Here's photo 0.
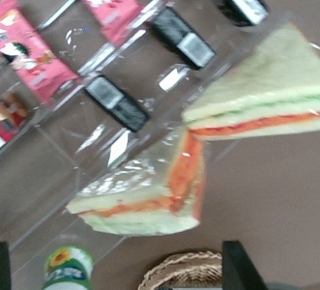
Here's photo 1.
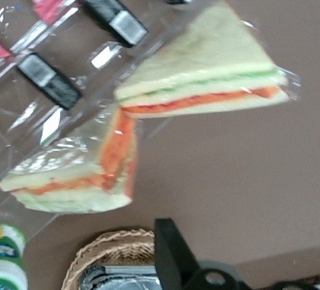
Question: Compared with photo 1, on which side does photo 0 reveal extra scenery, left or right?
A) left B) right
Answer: A

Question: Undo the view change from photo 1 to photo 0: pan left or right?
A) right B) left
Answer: A

